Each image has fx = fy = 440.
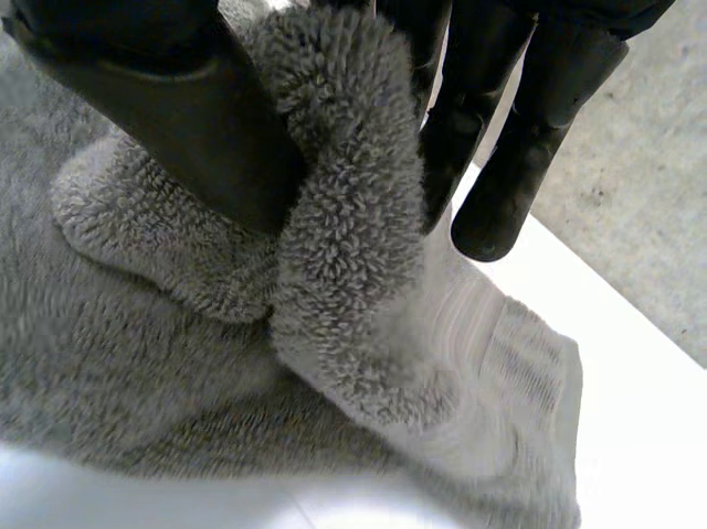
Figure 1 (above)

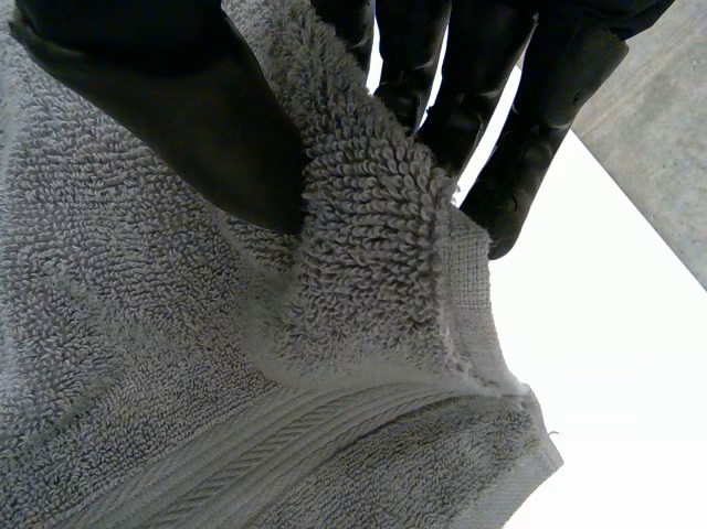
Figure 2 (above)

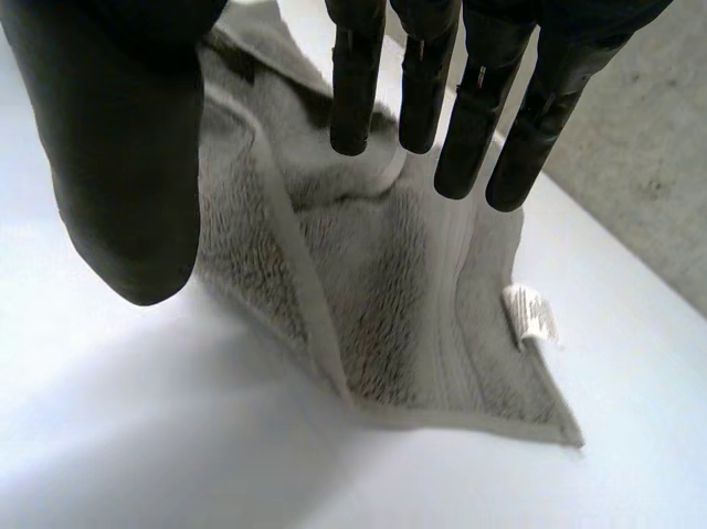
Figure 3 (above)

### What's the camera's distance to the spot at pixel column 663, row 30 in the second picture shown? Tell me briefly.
Roughly 0.545m.

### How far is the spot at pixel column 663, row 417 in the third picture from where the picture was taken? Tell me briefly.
Roughly 0.379m from the viewpoint.

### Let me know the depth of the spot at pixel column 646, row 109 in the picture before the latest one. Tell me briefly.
Somewhere near 0.568m.

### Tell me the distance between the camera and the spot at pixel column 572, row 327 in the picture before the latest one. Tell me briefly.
0.415m.

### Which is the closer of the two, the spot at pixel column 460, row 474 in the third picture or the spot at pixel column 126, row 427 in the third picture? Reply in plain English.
Going with the spot at pixel column 126, row 427 in the third picture.

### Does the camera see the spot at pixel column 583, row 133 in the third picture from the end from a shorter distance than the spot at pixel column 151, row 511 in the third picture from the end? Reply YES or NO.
NO.

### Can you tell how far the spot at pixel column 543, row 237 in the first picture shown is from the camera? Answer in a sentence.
I'd estimate 0.568m.

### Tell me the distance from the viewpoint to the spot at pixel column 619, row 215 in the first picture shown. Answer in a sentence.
It's about 0.544m away.

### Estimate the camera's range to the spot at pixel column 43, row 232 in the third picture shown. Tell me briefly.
0.299m from the camera.

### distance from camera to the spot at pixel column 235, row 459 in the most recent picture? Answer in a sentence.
The spot at pixel column 235, row 459 in the most recent picture sits about 0.262m away.

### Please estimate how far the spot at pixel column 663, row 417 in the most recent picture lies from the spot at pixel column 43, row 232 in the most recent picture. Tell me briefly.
About 0.519m.

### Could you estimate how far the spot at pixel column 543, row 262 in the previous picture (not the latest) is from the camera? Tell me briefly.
0.446m or so.

